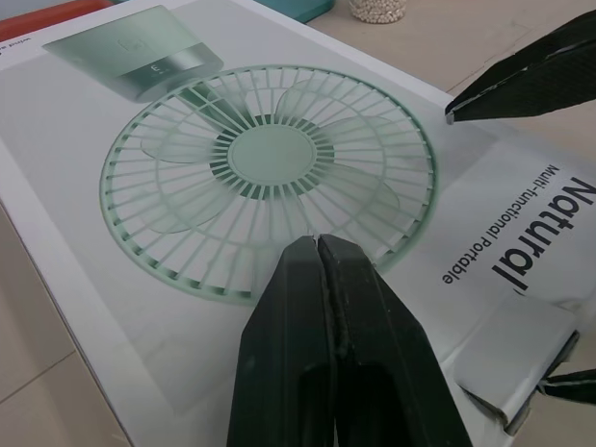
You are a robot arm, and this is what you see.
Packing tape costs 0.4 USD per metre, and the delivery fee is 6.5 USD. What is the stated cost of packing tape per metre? 0.4 USD
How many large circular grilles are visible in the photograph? One
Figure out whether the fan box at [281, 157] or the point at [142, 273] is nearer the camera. The point at [142, 273]
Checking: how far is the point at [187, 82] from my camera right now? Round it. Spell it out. Sixteen centimetres
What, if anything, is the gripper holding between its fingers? Nothing visible
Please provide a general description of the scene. A large, pale product box printed with a picture of a light green fan lies on a tan tiled surface, with the word "Natural" visible on it. Black gripper fingers extend over the box from the bottom of the view. Part of a teal object and a container of small pale pieces are visible at the top.
